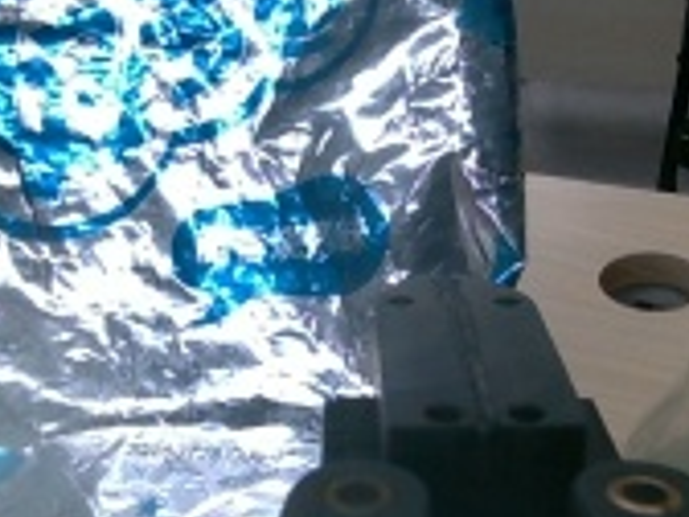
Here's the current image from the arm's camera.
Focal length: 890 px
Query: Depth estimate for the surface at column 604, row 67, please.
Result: 161 cm
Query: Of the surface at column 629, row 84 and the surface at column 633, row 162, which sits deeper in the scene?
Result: the surface at column 633, row 162
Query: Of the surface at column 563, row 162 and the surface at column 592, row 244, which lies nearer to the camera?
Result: the surface at column 592, row 244
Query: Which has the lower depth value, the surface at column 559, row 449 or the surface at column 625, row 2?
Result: the surface at column 559, row 449
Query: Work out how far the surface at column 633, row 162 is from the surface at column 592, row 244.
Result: 149 cm
